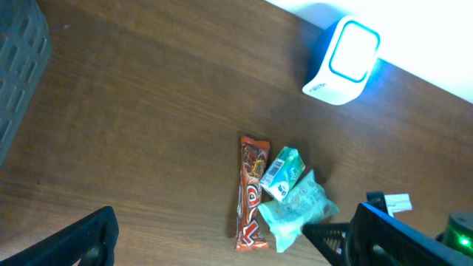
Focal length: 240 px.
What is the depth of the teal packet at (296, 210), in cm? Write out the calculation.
True size ≈ 11.3 cm
Endpoints: (269, 229), (325, 192)
Size in pixels = √((325 - 269)² + (229 - 192)²) = 67 px
Distance = focal length · true size / size in pixels = 240 · 11.3 / 67 = 40.5 cm
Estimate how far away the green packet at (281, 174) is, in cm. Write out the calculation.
True size ≈ 8.2 cm
Endpoints: (269, 194), (297, 152)
Size in pixels = √((297 - 269)² + (194 - 152)²) = 50 px
Distance = focal length · true size / size in pixels = 240 · 8.2 / 50 = 39.4 cm
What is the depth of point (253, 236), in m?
0.359
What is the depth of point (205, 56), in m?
0.396
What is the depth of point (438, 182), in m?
0.526
